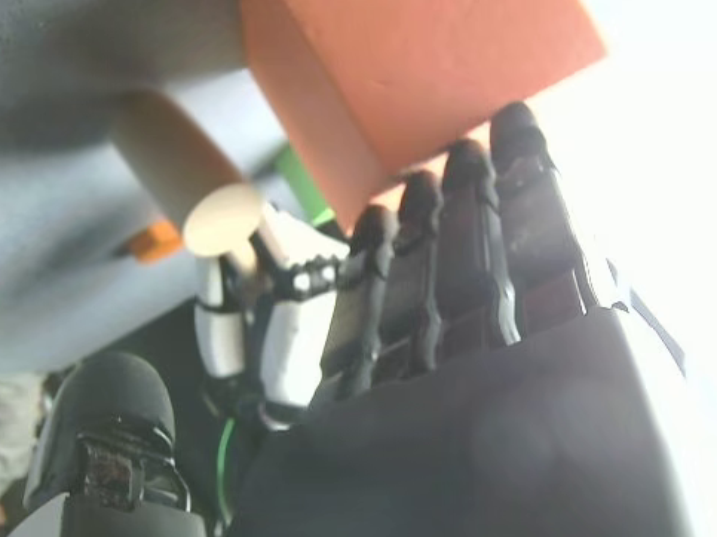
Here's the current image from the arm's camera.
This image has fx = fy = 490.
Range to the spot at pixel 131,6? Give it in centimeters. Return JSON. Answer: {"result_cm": 18.6}
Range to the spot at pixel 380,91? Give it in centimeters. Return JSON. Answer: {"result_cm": 16.7}
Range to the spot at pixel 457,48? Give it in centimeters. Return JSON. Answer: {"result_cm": 17.5}
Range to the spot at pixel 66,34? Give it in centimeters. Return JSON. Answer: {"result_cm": 18.0}
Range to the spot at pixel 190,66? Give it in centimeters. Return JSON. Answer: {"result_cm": 24.0}
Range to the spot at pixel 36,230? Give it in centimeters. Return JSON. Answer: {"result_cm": 30.0}
